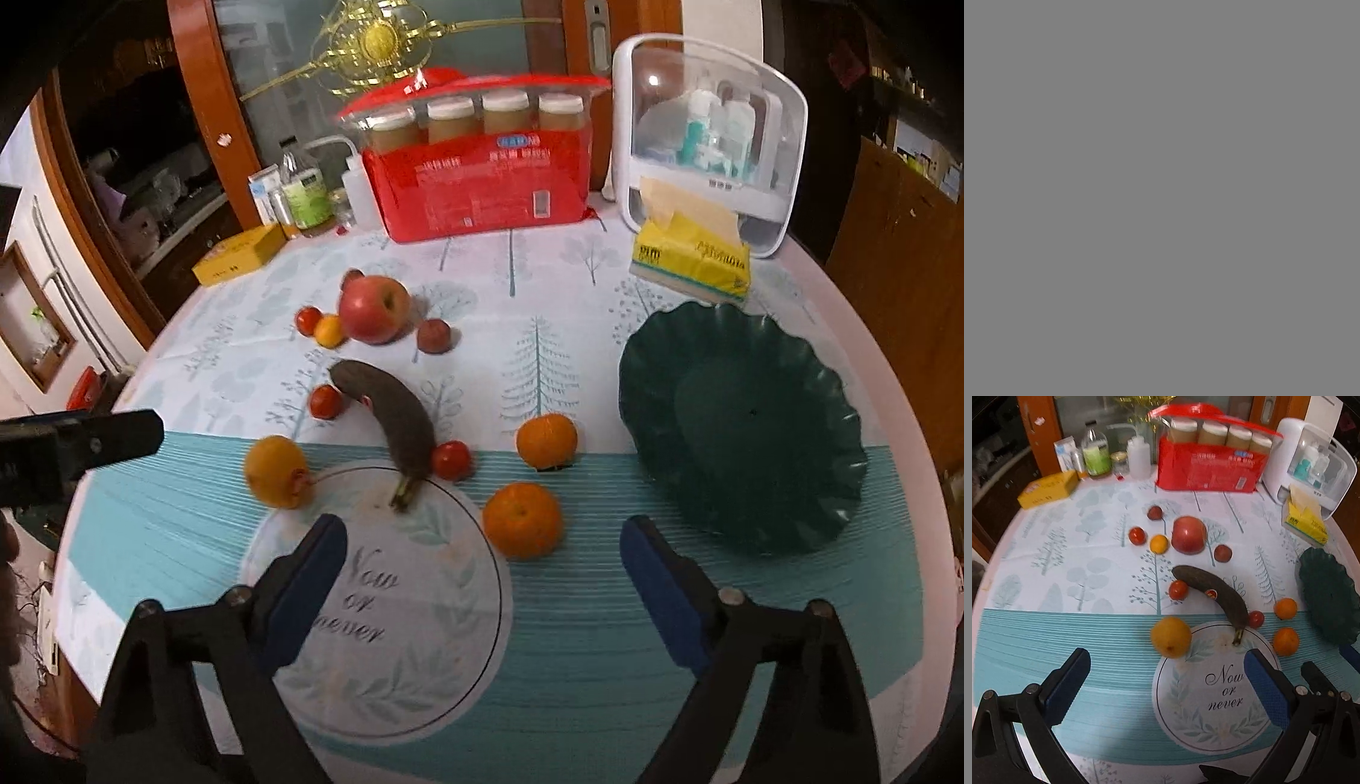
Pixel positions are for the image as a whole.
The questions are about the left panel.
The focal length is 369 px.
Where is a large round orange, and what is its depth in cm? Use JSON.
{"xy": [523, 519], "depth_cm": 19.8}
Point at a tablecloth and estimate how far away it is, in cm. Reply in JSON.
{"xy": [385, 603], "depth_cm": 20.7}
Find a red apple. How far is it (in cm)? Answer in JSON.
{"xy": [374, 308], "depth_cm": 31.1}
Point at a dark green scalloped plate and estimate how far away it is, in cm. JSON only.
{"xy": [783, 495], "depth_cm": 19.9}
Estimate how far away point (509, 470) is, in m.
0.254
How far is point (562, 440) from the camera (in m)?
0.226
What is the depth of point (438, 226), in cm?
45.0
